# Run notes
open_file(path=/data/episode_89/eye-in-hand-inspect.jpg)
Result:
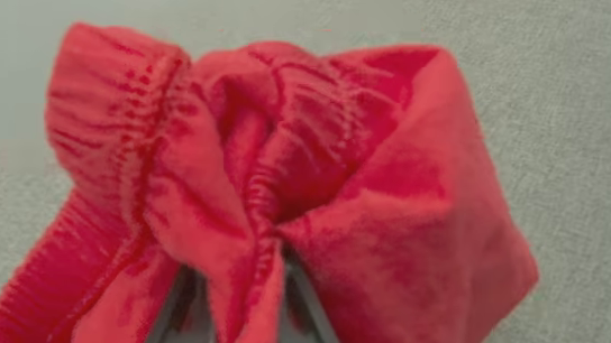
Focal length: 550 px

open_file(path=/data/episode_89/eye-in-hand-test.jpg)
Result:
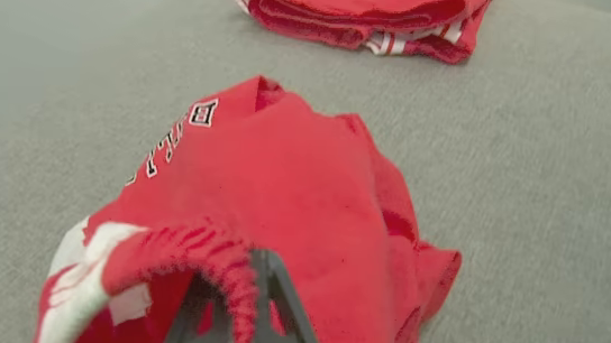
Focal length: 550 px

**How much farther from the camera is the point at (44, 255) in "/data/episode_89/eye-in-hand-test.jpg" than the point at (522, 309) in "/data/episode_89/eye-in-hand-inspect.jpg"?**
0.06 m.

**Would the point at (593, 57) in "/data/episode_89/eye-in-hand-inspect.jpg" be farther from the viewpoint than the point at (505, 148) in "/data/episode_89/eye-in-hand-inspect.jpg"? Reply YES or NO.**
YES.

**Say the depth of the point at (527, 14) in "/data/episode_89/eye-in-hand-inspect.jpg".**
0.35 m.

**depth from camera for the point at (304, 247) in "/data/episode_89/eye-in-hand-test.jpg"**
0.17 m.

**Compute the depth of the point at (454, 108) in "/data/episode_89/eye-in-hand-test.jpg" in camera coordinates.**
0.38 m.

